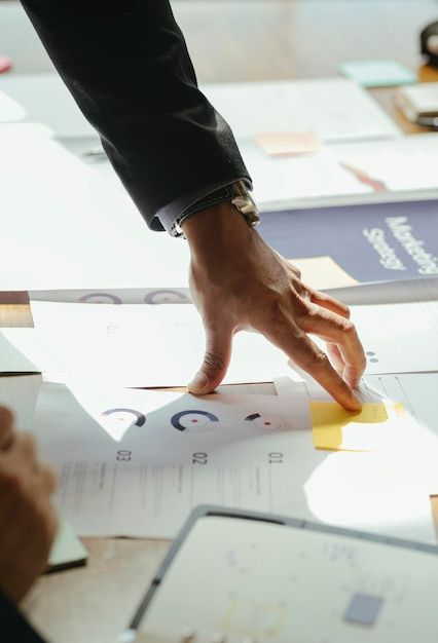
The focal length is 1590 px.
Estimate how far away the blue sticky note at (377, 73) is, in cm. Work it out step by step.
Edges: (343, 76), (413, 73)
Actual size ≈ 9.4 cm
Size in pixels = √((413 − 343)² + (76 − 73)²) = 70 px
Distance from the camera = focal length × actual size ÷ size in pixels = 1590 × 9.4 ÷ 70 = 213.5 cm
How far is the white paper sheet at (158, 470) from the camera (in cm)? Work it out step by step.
Edges: (37, 437), (317, 455)
Actual size ≈ 21.6 cm
Size in pixels = √((317 − 37)² + (455 − 437)²) = 281 px
Distance from the camera = focal length × actual size ÷ size in pixels = 1590 × 21.6 ÷ 281 = 122.2 cm
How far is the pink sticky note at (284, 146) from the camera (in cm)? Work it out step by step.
Edges: (258, 146), (320, 143)
Actual size ≈ 7.2 cm
Size in pixels = √((320 − 258)² + (146 − 143)²) = 62 px
Distance from the camera = focal length × actual size ÷ size in pixels = 1590 × 7.2 ÷ 62 = 184.6 cm
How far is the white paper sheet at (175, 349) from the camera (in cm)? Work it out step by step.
Edges: (44, 345), (281, 352)
Actual size ≈ 20.6 cm
Size in pixels = √((281 − 44)² + (352 − 345)²) = 237 px
Distance from the camera = focal length × actual size ÷ size in pixels = 1590 × 20.6 ÷ 237 = 138.2 cm
